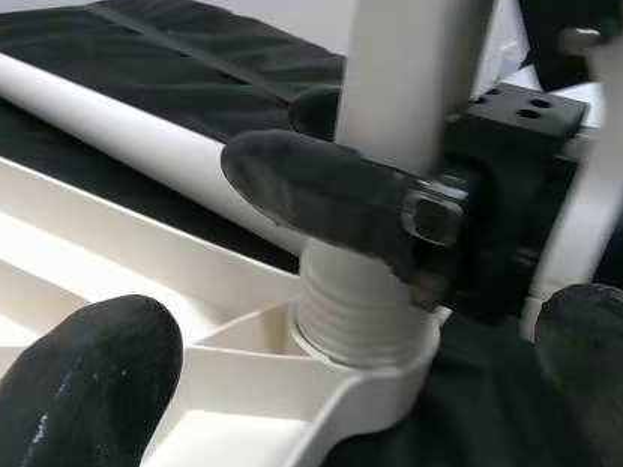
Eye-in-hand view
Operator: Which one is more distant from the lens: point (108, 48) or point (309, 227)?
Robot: Point (108, 48)
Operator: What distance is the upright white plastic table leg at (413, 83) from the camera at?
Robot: 0.158 m
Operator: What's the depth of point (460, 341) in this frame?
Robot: 0.243 m
